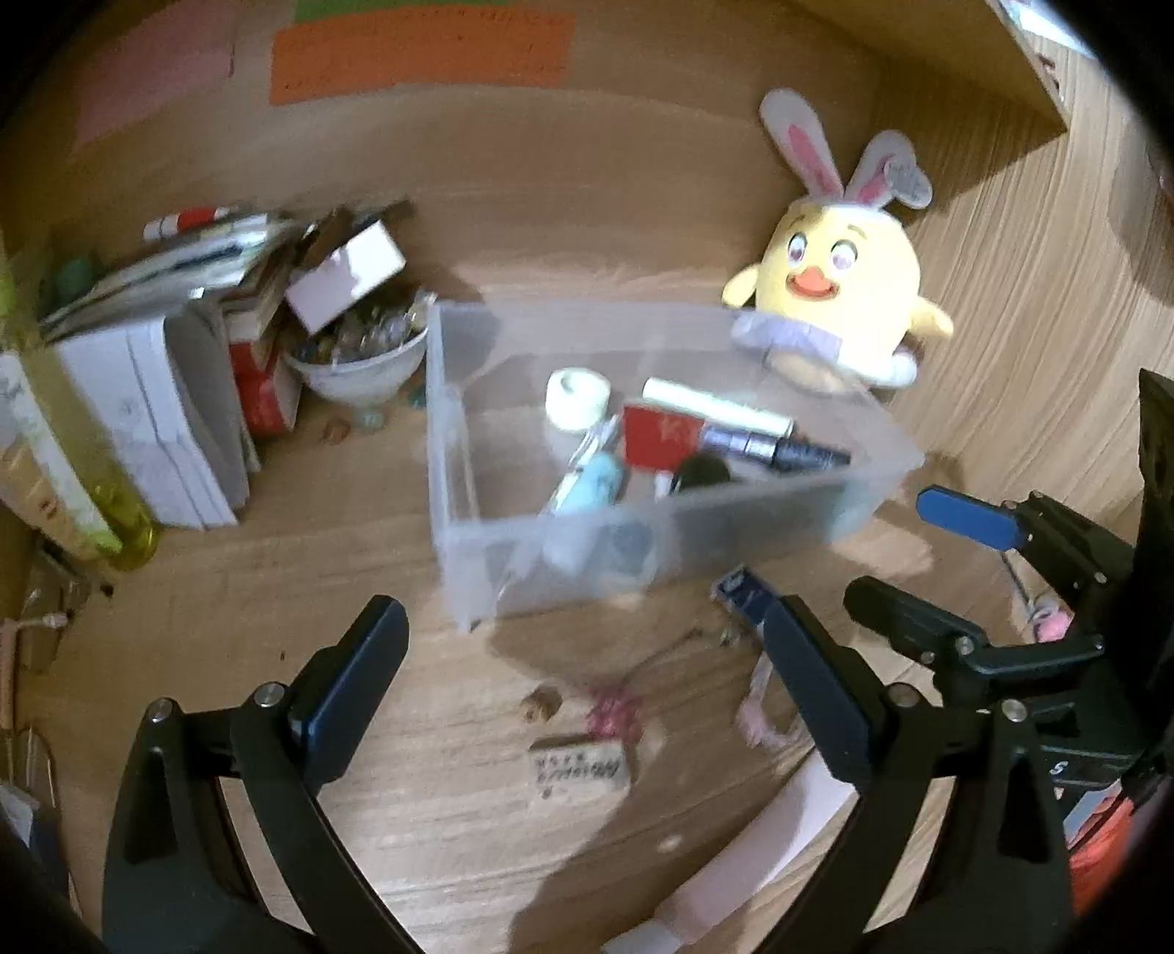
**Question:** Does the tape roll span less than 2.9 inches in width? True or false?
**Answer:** true

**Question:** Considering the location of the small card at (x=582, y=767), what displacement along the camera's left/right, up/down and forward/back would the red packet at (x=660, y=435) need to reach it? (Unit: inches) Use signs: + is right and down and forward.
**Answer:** -1.8, 5.3, -4.7

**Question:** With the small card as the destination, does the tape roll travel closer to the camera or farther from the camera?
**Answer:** closer

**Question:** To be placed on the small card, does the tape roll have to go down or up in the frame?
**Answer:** down

